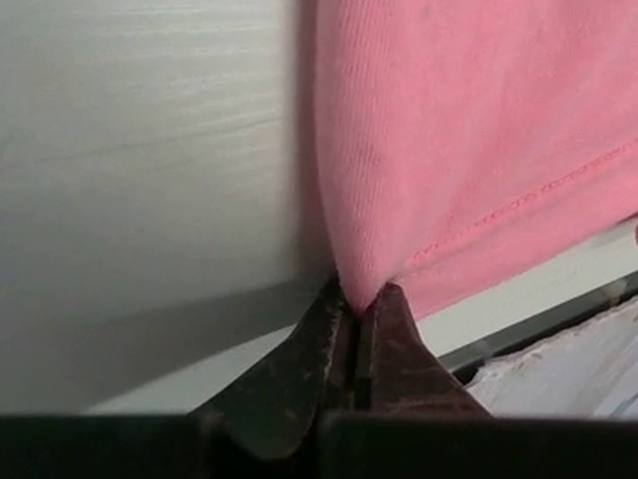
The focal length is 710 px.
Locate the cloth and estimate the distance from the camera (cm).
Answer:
(584, 13), 12.3 cm

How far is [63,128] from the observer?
0.094 metres

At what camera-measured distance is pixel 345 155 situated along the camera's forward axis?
0.114 m

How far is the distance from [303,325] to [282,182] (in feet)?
0.080

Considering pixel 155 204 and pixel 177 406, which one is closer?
pixel 155 204

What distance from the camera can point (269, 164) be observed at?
11.7cm

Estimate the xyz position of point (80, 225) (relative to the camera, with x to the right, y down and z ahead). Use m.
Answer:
(-0.034, -0.002, 0.106)

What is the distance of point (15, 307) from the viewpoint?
0.110 meters

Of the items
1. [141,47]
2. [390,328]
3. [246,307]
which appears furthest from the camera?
[246,307]

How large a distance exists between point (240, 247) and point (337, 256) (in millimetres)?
18

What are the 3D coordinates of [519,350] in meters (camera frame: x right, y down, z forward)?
(0.069, 0.038, 0.237)

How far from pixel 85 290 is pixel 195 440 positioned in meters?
0.082

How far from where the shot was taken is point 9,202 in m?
0.097

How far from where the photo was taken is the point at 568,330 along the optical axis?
0.236m

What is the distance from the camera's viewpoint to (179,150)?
0.346ft

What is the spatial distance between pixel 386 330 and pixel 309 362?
1.8cm

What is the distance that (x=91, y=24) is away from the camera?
8.6cm

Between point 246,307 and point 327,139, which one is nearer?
point 327,139
